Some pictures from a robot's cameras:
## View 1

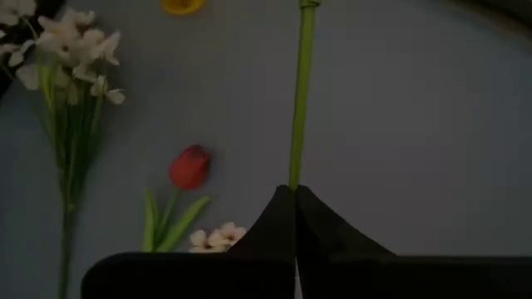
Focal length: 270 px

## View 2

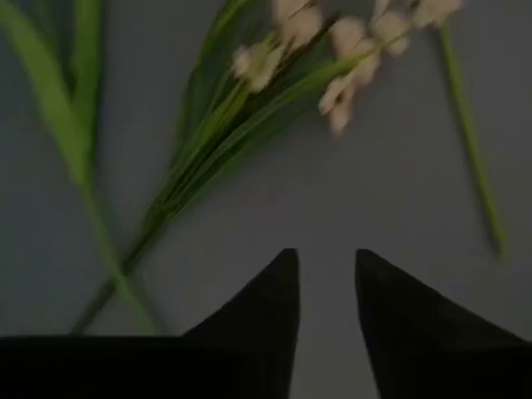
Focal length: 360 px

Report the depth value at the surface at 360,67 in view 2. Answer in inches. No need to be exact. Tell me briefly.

Looks like 7 inches.

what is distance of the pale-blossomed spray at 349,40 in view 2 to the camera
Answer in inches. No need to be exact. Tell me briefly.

Its depth is about 7 inches.

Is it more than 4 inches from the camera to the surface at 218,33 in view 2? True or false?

True.

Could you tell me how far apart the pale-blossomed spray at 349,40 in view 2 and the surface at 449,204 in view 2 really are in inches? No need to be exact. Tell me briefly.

The distance is about 4 inches.

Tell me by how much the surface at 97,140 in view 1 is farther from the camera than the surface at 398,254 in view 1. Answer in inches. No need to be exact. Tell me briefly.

Close to 2 inches.

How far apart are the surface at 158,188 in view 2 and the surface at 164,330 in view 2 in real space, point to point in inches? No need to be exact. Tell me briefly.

Roughly 3 inches.

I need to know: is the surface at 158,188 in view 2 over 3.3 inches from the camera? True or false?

True.

